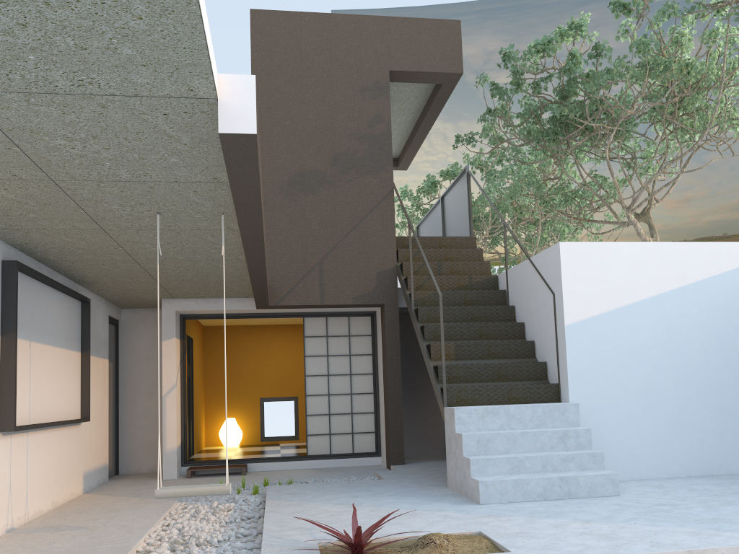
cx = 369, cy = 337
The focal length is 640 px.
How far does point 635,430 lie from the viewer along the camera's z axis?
595 centimetres

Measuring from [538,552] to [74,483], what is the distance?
192 inches

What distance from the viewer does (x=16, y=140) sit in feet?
9.80

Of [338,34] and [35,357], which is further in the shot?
[338,34]

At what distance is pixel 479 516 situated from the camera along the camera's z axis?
176 inches

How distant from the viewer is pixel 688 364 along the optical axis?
6092 millimetres

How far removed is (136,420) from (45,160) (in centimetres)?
572

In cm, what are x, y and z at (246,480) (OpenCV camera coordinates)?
(-141, 164, 732)

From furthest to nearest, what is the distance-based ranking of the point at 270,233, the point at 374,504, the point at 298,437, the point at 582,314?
the point at 298,437, the point at 270,233, the point at 582,314, the point at 374,504

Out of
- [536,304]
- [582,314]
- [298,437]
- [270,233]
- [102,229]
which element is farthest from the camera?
[298,437]

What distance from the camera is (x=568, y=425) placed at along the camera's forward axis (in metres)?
5.69

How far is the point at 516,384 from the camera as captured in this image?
625cm

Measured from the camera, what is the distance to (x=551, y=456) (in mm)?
5235

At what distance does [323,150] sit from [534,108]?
299 centimetres

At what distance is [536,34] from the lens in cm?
2050

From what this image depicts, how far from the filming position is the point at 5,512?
476 cm

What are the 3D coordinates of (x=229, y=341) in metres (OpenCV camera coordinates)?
(-2.42, 0.08, 10.99)

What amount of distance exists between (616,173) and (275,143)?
14758mm

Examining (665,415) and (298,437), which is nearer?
(665,415)

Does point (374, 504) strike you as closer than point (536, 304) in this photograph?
Yes

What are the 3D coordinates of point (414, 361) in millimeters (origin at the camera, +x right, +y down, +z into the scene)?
(589, 311, 8317)

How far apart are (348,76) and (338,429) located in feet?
14.9

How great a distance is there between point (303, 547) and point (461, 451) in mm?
2020
